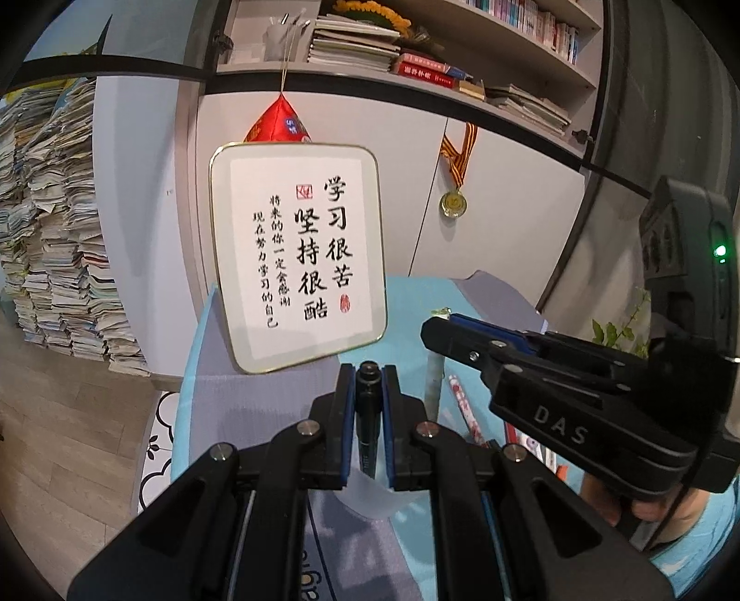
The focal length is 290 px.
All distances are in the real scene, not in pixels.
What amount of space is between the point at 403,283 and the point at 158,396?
85.4 cm

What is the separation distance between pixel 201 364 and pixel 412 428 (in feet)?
0.93

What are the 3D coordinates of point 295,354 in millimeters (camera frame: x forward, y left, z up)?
(302, 84, -58)

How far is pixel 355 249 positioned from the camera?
0.32 meters

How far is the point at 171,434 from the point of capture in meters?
0.62

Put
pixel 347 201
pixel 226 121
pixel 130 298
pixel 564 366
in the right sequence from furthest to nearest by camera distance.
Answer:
pixel 130 298 > pixel 226 121 > pixel 347 201 > pixel 564 366

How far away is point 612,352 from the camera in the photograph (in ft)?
0.39

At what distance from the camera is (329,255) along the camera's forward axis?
305 mm

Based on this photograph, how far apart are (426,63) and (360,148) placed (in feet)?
1.21

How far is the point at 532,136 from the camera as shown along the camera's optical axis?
567mm

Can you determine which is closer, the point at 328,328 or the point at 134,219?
the point at 328,328

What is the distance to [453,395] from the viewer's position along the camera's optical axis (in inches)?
12.12

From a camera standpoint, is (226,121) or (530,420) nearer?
(530,420)

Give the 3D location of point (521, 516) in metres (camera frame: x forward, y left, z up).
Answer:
(0.043, -0.034, -0.048)

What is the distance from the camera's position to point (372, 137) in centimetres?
50.3

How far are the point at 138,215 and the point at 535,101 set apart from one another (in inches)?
42.30

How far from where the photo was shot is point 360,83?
1.468ft
